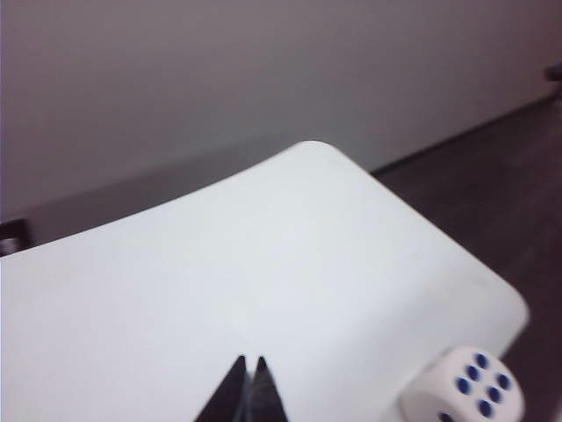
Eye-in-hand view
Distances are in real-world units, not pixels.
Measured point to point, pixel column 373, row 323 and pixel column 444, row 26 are 1.1 m apart.
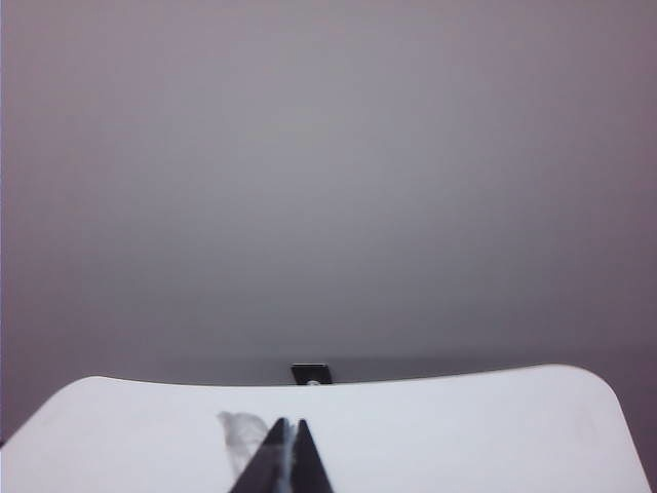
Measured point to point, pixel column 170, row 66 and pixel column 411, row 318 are 0.6 m apart.
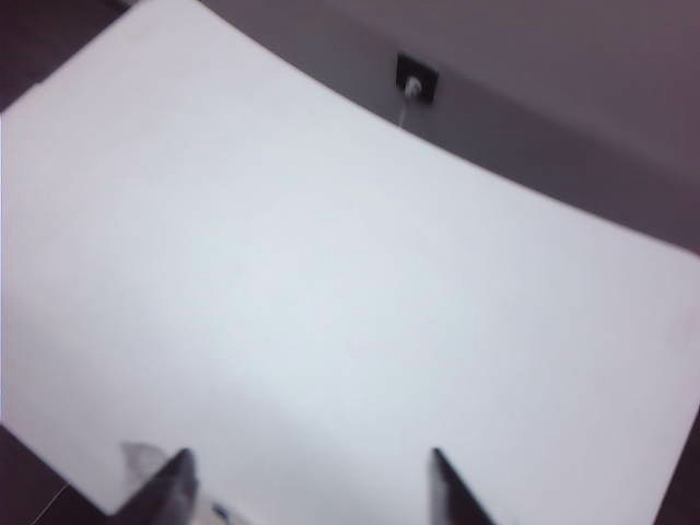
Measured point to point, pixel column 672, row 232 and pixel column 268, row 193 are 0.7 m apart.
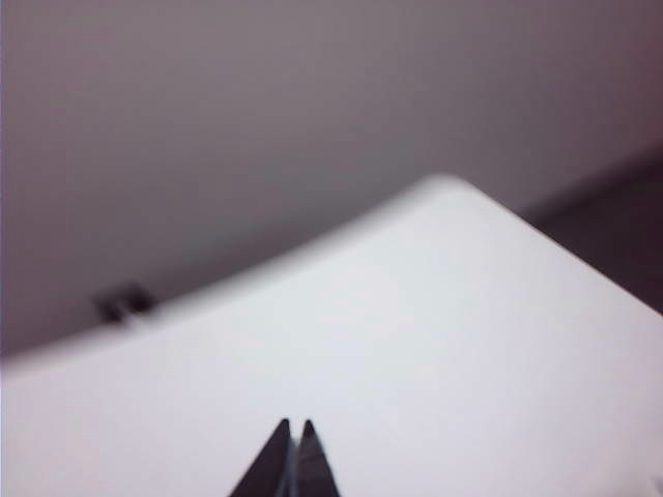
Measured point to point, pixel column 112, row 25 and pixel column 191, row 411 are 0.5 m apart.
